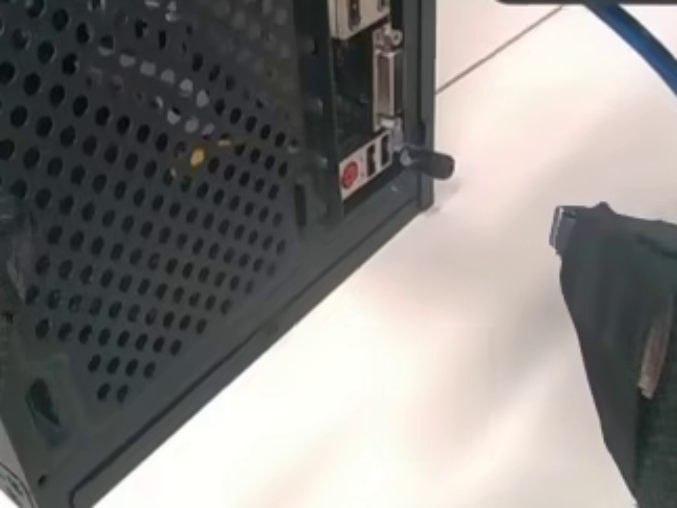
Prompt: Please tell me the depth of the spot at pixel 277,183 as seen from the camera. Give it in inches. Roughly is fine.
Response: Estimated at 10 inches.

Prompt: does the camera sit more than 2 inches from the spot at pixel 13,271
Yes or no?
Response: yes

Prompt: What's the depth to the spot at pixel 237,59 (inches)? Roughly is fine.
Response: The depth is 9 inches.

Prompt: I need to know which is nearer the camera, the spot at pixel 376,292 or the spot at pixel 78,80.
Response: Going with the spot at pixel 78,80.

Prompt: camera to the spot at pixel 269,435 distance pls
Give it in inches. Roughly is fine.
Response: I'd say 10 inches.

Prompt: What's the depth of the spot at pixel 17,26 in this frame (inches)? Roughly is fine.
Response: Somewhere near 6 inches.

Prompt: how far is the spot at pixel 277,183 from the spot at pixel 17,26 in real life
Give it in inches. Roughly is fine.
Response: About 4 inches.

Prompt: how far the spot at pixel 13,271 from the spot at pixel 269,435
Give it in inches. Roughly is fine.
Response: Looks like 7 inches.

